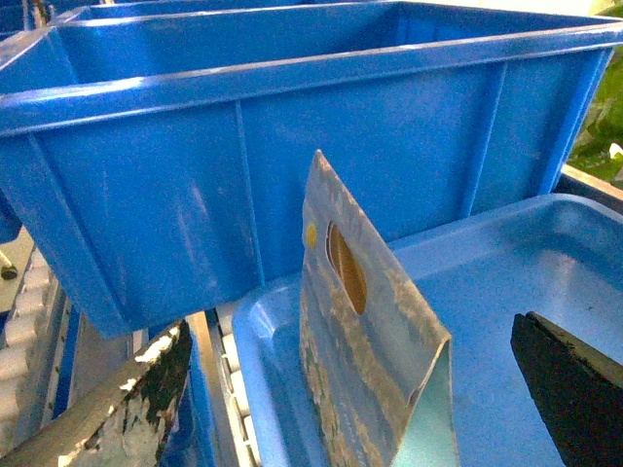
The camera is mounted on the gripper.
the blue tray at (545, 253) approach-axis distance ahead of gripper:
22.3 centimetres
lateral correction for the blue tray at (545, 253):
right
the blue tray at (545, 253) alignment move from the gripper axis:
right: 19.6 centimetres / down: 11.9 centimetres
